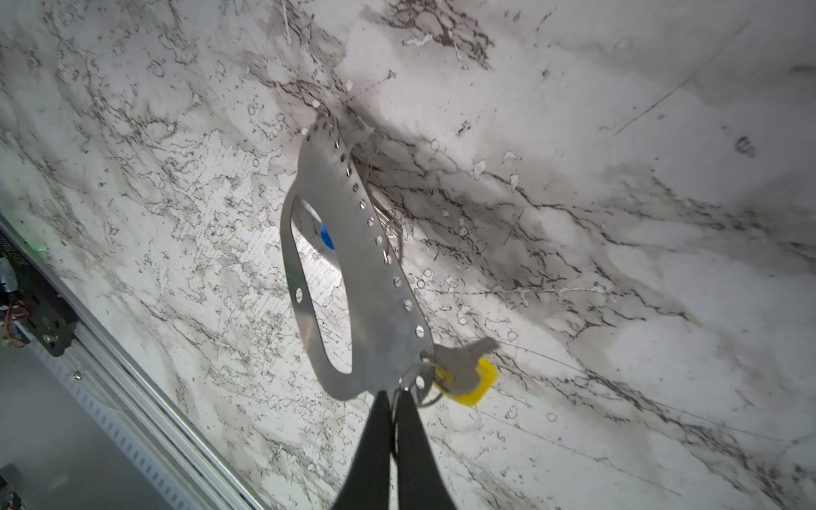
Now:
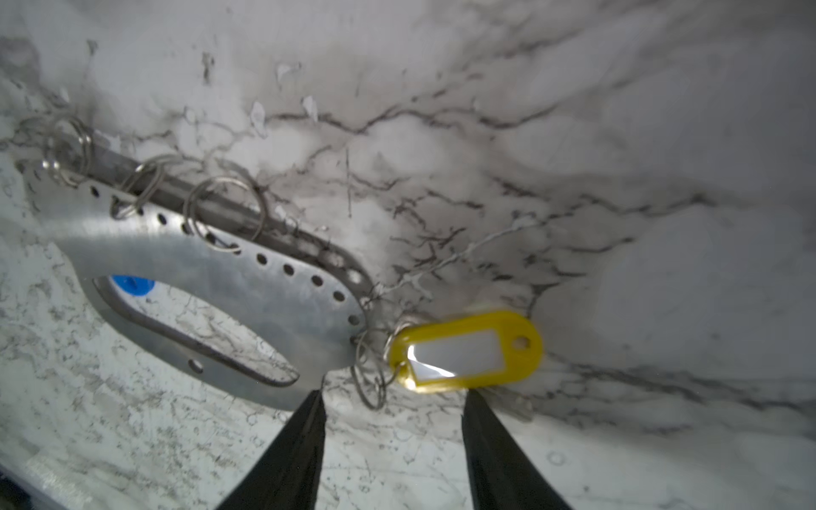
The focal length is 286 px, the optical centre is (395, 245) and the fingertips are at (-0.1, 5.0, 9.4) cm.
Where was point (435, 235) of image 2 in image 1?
[548, 275]
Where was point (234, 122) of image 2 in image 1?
[462, 163]
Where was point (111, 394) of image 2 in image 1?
[240, 273]
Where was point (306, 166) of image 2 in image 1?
[493, 207]
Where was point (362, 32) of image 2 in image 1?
[564, 163]
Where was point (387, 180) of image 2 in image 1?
[537, 236]
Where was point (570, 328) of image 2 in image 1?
[595, 350]
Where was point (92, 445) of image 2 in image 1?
[190, 302]
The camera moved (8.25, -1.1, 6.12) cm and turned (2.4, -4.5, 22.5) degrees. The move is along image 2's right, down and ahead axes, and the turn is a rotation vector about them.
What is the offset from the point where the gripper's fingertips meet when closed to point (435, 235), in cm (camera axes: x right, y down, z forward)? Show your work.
In image 1: (548, 275)
Lens distortion: small
Corrected for the turn = (548, 275) rotated by (-2.4, 4.5, -22.5) degrees = (580, 220)
Disparity in x = 580 − 435 = 145 px
Pixels from centre = 580 − 395 = 185 px
Depth = (focal length × move right − pixels from centre × move ahead) / disparity = (286 × 8.25 − 185 × 6.12) / 145 = (2359.5 − 1132.2) / 145 = 1227.3 / 145 = 8.5 cm
Right of the camera = (x − centre x) × depth / focal length = (435 − 395) × 8.5 / 286 = 1.2 cm
Down from the camera = (y − centre y) × depth / focal length = (235 − 245) × 8.5 / 286 = -0.3 cm
From the fingertips = (right, down, depth) − fingertips = (1.2, -0.3, 8.5) − (-0.1, 5.0, 9.4) = (1.3, -5.3, -0.9) cm
Is that point where the fingertips would close? no
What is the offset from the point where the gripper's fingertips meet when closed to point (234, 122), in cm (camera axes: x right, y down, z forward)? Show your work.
In image 1: (462, 163)
Lens distortion: small
Corrected for the turn = (462, 163) rotated by (-2.4, 4.5, -22.5) degrees = (450, 151)
Disparity in x = 450 − 234 = 216 px
Pixels from centre = 450 − 395 = 55 px
Depth = (focal length × move right − pixels from centre × move ahead) / disparity = (286 × 8.25 − 55 × 6.12) / 216 = (2359.5 − 336.6) / 216 = 2022.9 / 216 = 9.4 cm
Right of the camera ≈ -5.3 cm
Down from the camera ≈ -3.8 cm
From the fingertips = (right, down, depth) − fingertips = (-5.3, -3.8, 9.4) − (-0.1, 5.0, 9.4) = (-5.2, -8.8, 0.0) cm
Is that point where the fingertips would close? no
